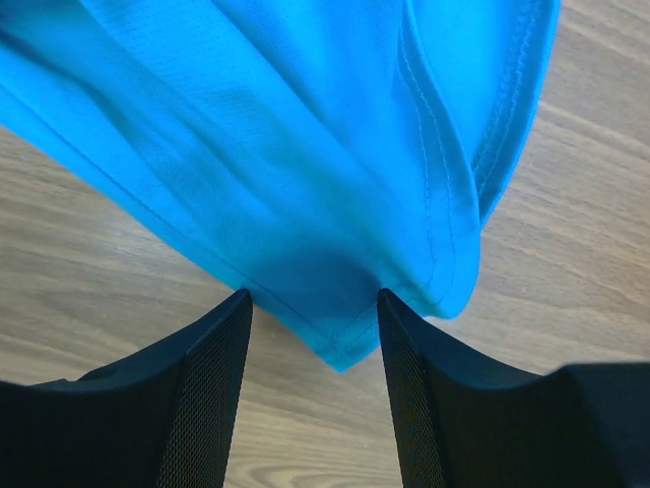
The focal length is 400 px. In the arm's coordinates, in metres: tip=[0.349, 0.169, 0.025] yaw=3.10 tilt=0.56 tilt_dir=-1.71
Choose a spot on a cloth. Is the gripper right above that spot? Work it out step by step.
Cloth: pixel (321, 149)
Where the gripper would land: (311, 291)
Error right in the picture ~ 0.005 m
Error up in the picture ~ 0.054 m
Picture right, in the arm's axes = (cos(yaw), sin(yaw)) = (cos(3.10), sin(3.10)) = (-0.999, 0.042)
Picture up, in the arm's axes = (-sin(yaw), cos(yaw)) = (-0.042, -0.999)
Move = error right * picture right + error up * picture up = 0.005 * (-0.999, 0.042) + 0.054 * (-0.042, -0.999) = (-0.007, -0.054) m
Goal = tip + move = (0.349, 0.169) + (-0.007, -0.054) = (0.342, 0.115) m
Distance to move = sqrt((-0.007)**2 + (-0.054)**2) = 0.054 m
Lined up (within 0.02 m)? 0.054 >= 0.02, so no
